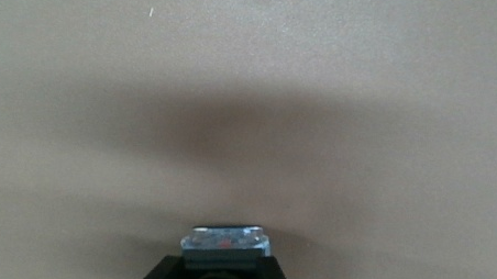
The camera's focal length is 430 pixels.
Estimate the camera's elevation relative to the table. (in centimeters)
18.5
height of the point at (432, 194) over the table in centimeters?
0.0
